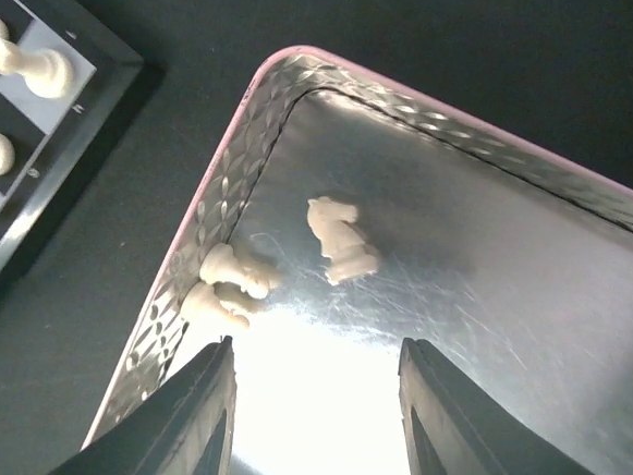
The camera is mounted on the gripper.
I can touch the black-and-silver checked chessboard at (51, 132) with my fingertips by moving 4.0 inches to the left, 1.1 inches up and 3.4 inches forward.
